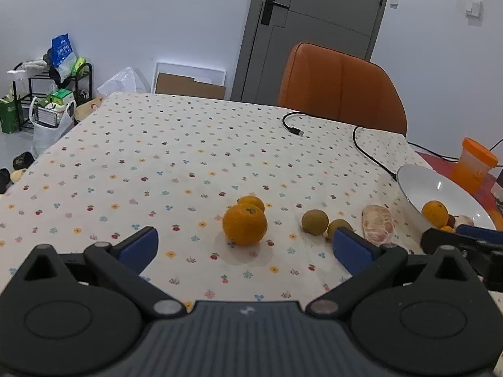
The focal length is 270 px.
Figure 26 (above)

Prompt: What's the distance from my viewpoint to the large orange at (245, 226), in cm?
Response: About 21.5 cm.

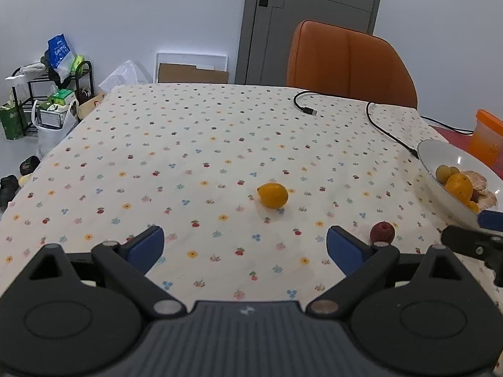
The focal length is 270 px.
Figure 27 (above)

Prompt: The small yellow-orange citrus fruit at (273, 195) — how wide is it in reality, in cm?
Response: About 2.7 cm.

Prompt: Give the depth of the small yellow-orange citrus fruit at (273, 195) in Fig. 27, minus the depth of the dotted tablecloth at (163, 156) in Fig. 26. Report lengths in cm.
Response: -8.8 cm.

